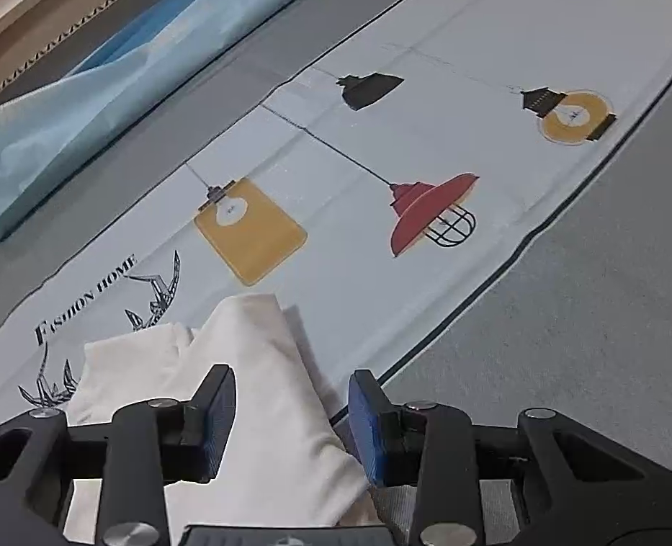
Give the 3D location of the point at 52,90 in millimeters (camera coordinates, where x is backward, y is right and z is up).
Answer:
(-629, -380, 247)

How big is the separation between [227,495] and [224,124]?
1.269 feet

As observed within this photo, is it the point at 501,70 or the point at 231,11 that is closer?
the point at 501,70

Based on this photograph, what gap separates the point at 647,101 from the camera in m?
0.343

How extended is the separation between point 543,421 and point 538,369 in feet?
0.649

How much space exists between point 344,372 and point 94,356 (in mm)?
203

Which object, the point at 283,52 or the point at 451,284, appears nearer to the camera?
the point at 451,284

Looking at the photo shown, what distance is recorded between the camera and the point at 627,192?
31.0 cm

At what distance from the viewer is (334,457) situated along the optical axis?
0.254m

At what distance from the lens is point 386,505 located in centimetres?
25.6

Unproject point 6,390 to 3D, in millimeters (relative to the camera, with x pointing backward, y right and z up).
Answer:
(-422, -300, -112)

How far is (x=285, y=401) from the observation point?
11.00 inches

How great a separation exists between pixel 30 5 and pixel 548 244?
117.9 centimetres

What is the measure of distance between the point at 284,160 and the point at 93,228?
0.726 ft

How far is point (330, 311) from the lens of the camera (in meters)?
0.346

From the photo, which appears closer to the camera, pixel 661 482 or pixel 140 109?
pixel 661 482

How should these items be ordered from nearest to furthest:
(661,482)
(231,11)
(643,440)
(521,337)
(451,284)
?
(661,482), (643,440), (521,337), (451,284), (231,11)

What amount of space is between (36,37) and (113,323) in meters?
0.950

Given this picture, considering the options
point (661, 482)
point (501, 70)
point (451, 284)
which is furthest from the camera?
point (501, 70)

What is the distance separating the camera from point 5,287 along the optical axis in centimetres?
52.3

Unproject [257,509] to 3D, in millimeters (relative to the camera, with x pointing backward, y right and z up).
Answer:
(-250, -37, -119)

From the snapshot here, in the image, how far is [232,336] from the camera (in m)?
0.311

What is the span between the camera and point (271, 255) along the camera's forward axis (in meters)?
0.397
